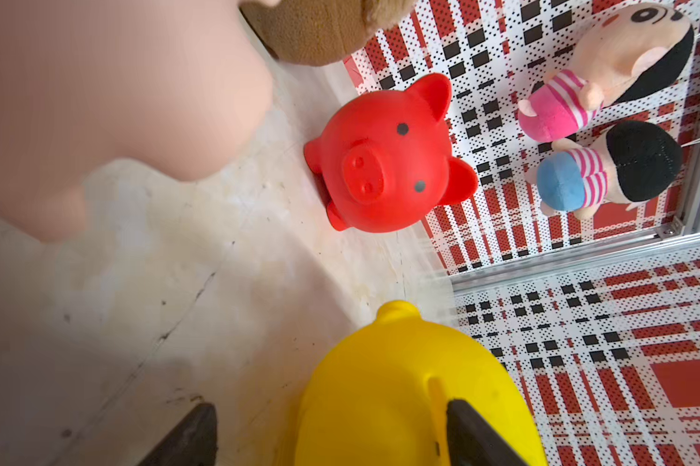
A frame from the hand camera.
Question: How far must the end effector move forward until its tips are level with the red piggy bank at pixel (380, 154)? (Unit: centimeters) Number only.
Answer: 14.4

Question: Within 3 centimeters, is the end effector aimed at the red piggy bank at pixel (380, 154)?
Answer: No.

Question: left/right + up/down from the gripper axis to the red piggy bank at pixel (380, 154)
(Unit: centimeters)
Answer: 3.3 to the right, 4.1 up

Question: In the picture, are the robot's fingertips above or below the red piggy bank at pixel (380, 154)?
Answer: Below.

